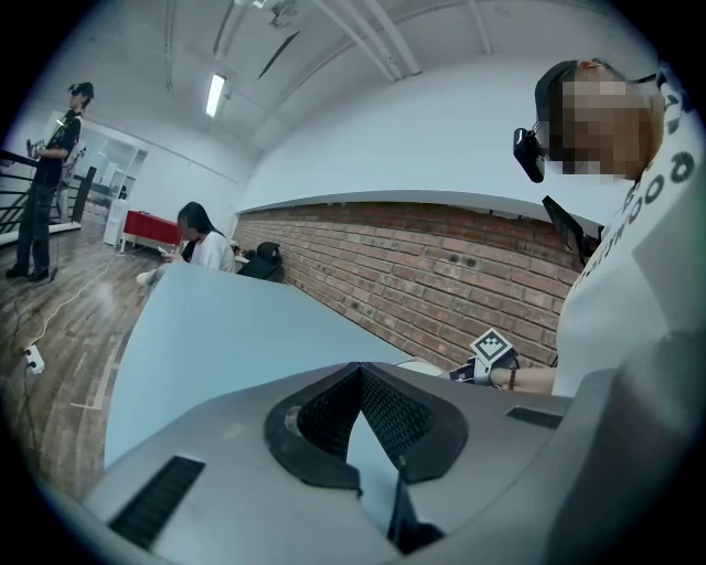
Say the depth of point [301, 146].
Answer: 161 centimetres.
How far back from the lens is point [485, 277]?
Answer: 55 centimetres.
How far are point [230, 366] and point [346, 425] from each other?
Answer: 28 centimetres.
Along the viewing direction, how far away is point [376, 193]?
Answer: 81 centimetres.
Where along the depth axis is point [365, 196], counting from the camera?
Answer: 89 centimetres.
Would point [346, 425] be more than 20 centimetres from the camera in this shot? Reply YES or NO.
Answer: NO.
